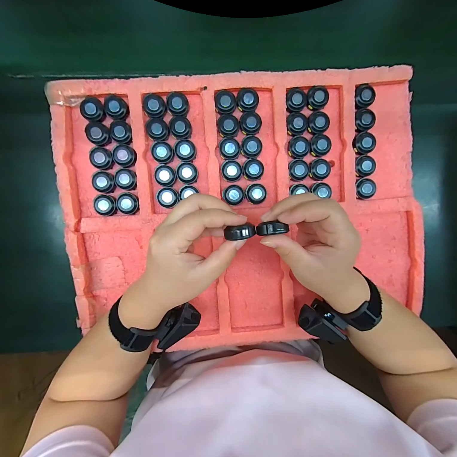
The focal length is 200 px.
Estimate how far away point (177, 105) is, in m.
0.270
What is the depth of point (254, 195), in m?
0.281
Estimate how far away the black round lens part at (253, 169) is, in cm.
28.7
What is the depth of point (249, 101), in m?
0.272
